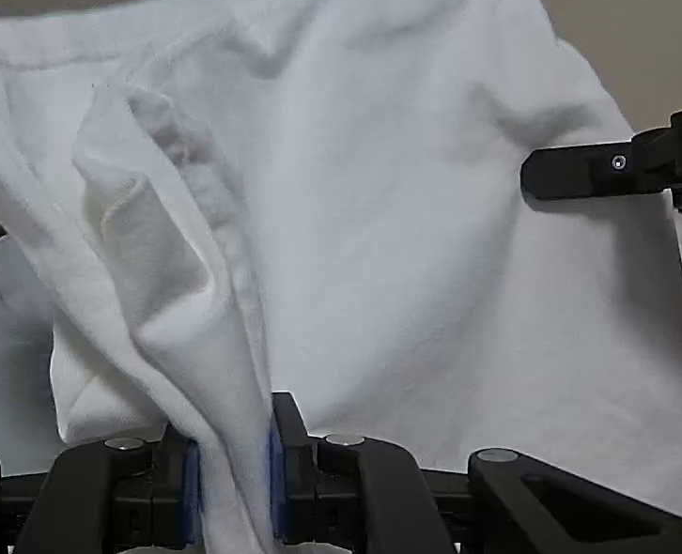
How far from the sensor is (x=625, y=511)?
9.0 centimetres

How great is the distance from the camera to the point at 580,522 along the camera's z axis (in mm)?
95

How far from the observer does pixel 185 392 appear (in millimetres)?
126

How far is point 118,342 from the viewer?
12.8 cm

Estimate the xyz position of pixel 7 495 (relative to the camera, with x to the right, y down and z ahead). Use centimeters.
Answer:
(-4.8, 3.3, 9.2)

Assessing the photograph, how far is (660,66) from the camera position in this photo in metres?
0.726

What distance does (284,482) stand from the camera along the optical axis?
4.39 inches

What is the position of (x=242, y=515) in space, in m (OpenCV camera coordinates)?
(-0.018, 0.046, 0.130)

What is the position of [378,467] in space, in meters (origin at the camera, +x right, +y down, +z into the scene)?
(0.006, 0.029, 0.106)

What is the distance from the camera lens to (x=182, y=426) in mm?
125

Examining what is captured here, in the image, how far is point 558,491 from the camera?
3.91 inches

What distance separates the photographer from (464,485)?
10.8 cm
